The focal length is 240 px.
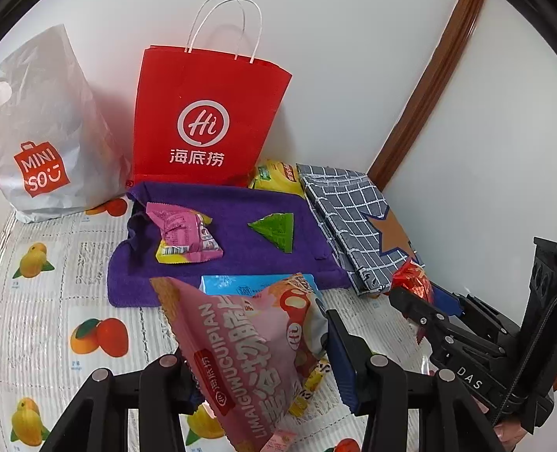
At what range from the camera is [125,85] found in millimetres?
324

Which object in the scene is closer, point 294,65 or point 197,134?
point 197,134

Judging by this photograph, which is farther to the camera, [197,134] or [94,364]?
[197,134]

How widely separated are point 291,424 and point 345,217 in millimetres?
433

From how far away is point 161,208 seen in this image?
31.5 centimetres

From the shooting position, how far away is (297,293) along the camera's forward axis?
104 mm

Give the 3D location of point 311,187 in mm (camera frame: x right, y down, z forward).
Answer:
(70, -82, 504)

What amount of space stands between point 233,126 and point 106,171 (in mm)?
227

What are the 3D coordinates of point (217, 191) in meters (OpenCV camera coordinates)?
(-0.113, -0.067, 0.440)

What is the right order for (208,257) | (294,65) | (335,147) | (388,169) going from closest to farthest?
(208,257), (294,65), (335,147), (388,169)

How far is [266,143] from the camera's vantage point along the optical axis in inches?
22.06

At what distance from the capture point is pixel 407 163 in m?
0.67

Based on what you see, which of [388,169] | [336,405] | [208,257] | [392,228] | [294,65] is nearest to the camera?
[336,405]

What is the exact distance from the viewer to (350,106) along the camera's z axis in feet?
1.84

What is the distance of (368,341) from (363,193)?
1.265 feet

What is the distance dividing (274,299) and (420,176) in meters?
0.71

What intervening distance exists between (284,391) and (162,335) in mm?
233

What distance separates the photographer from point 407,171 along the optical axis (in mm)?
674

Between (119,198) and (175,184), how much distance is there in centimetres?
11.4

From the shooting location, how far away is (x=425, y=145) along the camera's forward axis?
60.5 centimetres

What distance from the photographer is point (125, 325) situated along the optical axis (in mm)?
233

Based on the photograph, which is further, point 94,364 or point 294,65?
point 294,65

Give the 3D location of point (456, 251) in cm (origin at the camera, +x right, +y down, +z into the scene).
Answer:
(49.6, 5.4, 52.9)
